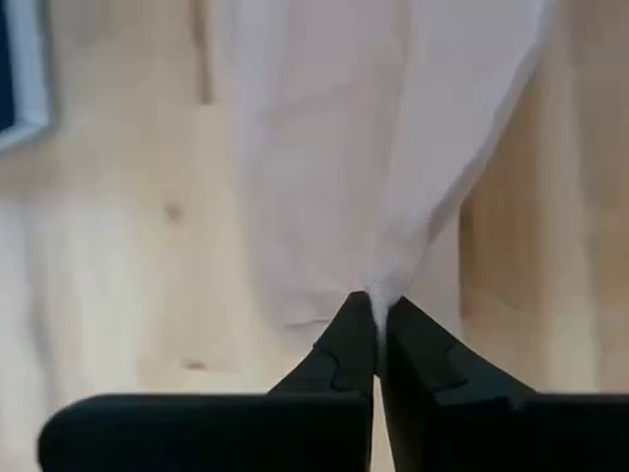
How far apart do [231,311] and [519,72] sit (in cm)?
19.2

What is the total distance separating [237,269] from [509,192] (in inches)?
5.90

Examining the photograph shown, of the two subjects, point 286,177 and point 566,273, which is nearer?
point 566,273

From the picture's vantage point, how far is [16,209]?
32.9cm

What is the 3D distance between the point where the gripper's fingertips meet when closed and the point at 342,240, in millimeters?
112

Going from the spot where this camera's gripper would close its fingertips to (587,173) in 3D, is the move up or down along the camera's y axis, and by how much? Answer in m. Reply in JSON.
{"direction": "up", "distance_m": 0.046}

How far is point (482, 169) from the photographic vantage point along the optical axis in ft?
0.613

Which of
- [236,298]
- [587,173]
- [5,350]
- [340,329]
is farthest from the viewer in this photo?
[5,350]

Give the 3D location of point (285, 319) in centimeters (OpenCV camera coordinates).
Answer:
(-1.6, 4.6, 23.5)

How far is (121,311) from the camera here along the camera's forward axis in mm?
287

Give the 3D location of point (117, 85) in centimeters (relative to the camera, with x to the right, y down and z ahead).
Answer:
(-12.8, -9.8, 28.0)

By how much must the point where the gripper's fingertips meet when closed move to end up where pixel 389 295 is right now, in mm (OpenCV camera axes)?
(4, -6, -9)

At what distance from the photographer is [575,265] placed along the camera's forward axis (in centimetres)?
17.5

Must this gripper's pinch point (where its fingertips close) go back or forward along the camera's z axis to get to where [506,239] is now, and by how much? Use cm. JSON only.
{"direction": "forward", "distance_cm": 7.7}

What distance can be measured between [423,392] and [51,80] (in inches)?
13.31

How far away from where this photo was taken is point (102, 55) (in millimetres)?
285

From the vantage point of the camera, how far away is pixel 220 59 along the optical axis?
9.68 inches

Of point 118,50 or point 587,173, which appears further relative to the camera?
point 118,50

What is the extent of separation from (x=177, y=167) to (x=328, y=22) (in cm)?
12.2

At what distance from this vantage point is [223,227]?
25.0 centimetres

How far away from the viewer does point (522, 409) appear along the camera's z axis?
0.122 feet

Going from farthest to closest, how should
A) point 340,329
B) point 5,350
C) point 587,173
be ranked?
point 5,350, point 587,173, point 340,329

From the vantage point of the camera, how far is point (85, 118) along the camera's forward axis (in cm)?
29.4

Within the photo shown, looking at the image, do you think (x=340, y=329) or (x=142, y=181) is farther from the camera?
(x=142, y=181)

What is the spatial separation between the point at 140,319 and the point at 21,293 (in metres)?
0.122

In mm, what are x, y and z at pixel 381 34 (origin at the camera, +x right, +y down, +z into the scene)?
(33, -98, 205)

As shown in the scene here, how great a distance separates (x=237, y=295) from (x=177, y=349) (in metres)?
0.059
